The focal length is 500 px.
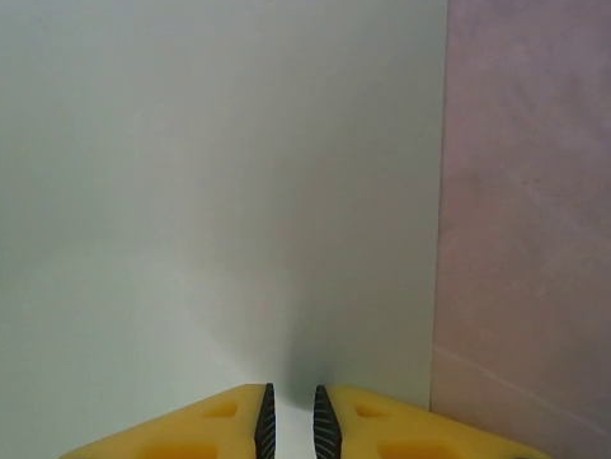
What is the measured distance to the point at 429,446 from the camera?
0.07m

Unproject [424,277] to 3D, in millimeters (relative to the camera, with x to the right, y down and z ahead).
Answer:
(17, 7, 72)

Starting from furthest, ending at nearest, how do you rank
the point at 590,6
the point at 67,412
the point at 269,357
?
1. the point at 67,412
2. the point at 269,357
3. the point at 590,6

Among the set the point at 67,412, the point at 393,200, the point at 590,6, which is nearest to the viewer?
the point at 590,6

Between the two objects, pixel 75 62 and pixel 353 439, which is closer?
pixel 353 439

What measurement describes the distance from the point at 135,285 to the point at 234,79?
5.5 centimetres

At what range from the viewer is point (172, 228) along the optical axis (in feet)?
0.33

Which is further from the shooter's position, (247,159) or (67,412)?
(67,412)

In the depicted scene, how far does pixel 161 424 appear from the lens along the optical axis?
2.90 inches

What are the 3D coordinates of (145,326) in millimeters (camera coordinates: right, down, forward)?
(-36, 22, 111)

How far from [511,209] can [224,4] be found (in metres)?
0.05

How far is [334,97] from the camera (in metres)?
0.07

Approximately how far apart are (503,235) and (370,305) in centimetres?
2.4

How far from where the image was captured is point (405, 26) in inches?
2.38

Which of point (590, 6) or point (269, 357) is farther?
point (269, 357)

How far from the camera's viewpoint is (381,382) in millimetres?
83

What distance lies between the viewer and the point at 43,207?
11.4cm

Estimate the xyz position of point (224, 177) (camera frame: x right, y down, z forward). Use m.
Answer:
(-0.014, -0.009, 0.087)

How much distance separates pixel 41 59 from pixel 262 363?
0.08 metres

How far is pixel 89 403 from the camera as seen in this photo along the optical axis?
0.13 meters

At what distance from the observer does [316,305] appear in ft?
0.28

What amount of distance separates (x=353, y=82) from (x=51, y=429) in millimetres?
128

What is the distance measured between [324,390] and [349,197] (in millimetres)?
35
